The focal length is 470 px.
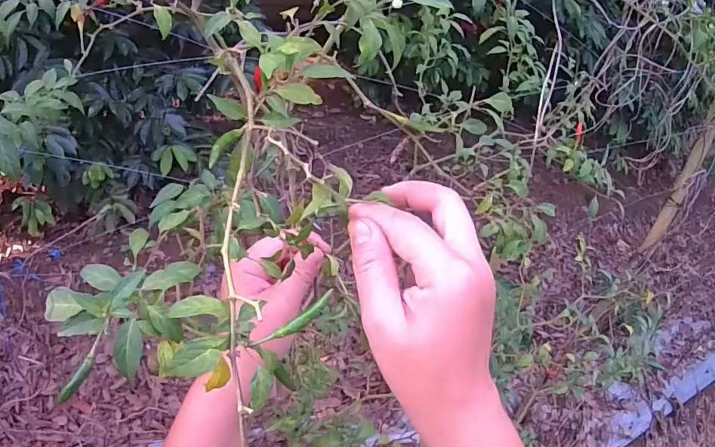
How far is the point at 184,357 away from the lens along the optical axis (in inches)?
8.26

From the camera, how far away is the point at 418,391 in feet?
0.777

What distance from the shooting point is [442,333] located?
0.740 feet

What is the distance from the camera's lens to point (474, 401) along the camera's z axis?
24.0cm

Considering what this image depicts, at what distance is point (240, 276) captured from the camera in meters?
0.330

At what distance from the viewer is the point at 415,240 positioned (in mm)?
239

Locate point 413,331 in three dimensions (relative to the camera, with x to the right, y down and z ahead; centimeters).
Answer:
(2.9, 5.3, 22.8)

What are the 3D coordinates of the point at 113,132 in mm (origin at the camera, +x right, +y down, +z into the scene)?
(-1149, -489, 2014)

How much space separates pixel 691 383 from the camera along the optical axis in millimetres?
1887

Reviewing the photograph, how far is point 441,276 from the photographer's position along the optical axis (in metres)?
0.226

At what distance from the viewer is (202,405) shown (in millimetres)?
310

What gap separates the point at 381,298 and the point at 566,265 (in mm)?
2605

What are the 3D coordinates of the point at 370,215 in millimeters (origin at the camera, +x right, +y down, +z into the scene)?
(7, -4, 257)
